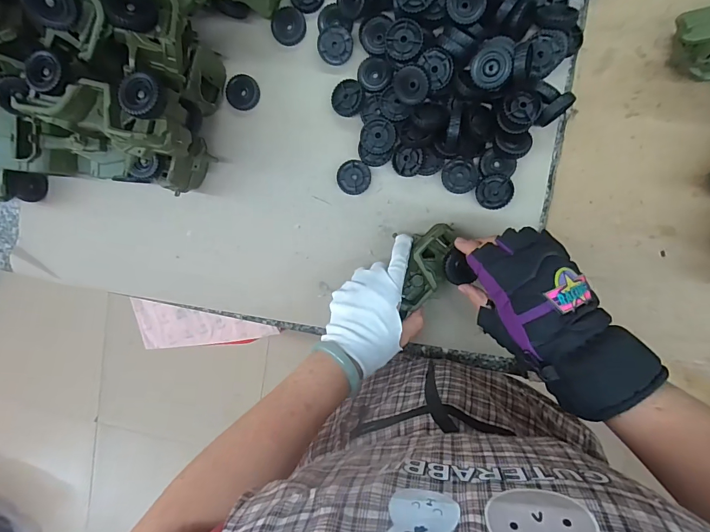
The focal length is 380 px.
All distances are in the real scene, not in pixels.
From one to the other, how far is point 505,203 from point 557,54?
17.3 centimetres

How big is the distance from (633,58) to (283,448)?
0.57 metres

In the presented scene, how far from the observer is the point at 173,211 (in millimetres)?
537

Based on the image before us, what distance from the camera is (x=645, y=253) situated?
0.47 meters

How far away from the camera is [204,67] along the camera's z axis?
0.48 meters

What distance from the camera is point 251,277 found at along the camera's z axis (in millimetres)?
537

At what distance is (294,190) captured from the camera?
20.39 inches

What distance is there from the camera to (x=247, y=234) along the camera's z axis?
0.54 metres

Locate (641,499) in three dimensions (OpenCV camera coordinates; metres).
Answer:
(0.128, 0.105, 0.173)

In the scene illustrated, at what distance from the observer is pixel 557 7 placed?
1.449ft

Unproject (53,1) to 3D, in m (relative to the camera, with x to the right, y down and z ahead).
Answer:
(-0.284, -0.249, 0.355)

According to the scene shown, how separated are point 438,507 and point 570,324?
0.22 metres

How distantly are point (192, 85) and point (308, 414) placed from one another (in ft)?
1.30

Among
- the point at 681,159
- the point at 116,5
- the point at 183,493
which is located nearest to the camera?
the point at 183,493

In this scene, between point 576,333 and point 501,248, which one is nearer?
point 576,333

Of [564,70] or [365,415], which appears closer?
[365,415]

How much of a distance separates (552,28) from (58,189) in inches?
27.42

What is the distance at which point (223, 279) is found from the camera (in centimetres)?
54.3

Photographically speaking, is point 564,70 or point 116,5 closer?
point 116,5

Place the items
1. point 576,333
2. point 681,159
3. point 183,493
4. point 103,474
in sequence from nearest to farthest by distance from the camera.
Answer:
point 183,493 < point 576,333 < point 681,159 < point 103,474

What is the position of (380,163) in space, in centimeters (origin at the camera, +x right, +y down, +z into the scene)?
(3.3, -13.4, 49.6)

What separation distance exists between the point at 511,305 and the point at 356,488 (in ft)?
0.73

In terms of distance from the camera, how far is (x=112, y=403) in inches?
61.15
